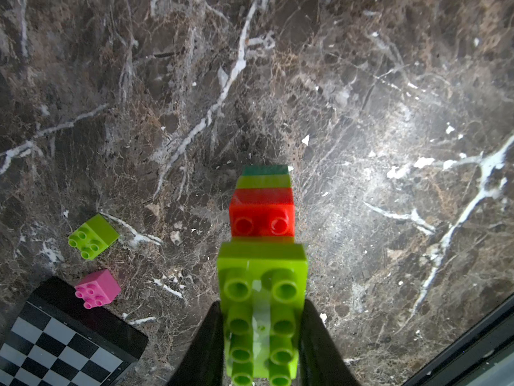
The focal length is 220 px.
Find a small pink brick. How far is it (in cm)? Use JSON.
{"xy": [98, 288], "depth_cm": 24.2}
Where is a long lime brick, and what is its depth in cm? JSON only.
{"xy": [262, 267], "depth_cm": 7.4}
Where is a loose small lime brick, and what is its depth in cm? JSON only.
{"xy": [93, 236], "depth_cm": 21.7}
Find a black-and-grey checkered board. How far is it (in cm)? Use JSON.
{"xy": [53, 348], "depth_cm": 27.2}
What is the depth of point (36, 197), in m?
0.231
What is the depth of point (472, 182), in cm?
18.4
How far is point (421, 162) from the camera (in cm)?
18.3
